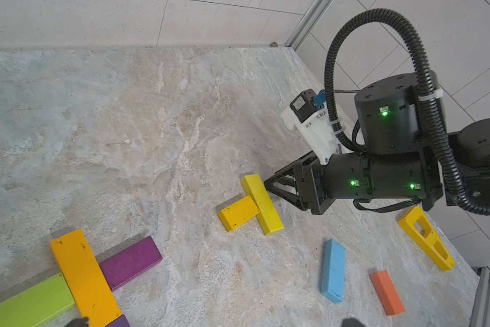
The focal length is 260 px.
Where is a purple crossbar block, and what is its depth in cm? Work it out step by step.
Pixel: (137, 257)
Edges: (123, 250), (138, 275)
Apparent size = √((138 - 123)² + (275 - 250)²) = 29 px
Real size ≈ 2.8 cm
Depth = focal length · real size / apparent size = 260 · 2.8 / 29 = 25.1 cm
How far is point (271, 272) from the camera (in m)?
0.345
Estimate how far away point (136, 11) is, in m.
0.429
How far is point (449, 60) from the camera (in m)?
0.555
